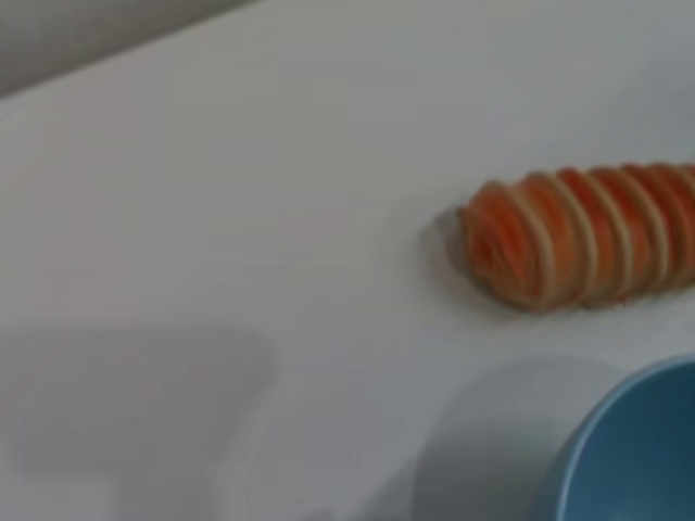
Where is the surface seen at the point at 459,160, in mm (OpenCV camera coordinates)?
(61, -53, 339)

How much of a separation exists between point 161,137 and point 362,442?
0.166 m

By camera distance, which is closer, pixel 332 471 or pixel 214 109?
pixel 332 471

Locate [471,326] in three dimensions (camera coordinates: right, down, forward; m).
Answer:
(0.058, 0.028, 0.292)

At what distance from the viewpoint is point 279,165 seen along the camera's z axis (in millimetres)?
314

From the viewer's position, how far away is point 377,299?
0.289 m

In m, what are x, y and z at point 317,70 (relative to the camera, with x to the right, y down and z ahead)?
(-0.012, -0.102, 0.351)

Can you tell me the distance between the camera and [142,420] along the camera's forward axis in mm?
244

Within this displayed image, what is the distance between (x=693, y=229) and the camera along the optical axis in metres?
0.287

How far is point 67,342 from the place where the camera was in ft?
0.829

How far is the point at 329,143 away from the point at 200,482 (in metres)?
0.170

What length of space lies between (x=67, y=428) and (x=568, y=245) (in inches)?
8.05

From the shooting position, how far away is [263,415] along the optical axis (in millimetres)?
254

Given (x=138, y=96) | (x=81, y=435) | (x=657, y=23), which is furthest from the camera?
(x=657, y=23)

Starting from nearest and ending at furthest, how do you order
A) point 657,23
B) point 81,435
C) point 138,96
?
point 81,435 → point 138,96 → point 657,23

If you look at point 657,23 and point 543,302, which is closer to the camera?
point 543,302

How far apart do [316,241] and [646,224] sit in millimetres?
141

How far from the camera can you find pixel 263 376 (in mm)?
261

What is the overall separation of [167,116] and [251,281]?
9.6 cm

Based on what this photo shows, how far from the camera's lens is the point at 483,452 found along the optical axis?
0.868ft

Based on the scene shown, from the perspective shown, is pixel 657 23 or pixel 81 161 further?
pixel 657 23

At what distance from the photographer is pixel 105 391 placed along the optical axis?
247mm

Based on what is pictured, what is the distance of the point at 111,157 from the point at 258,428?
0.139 meters
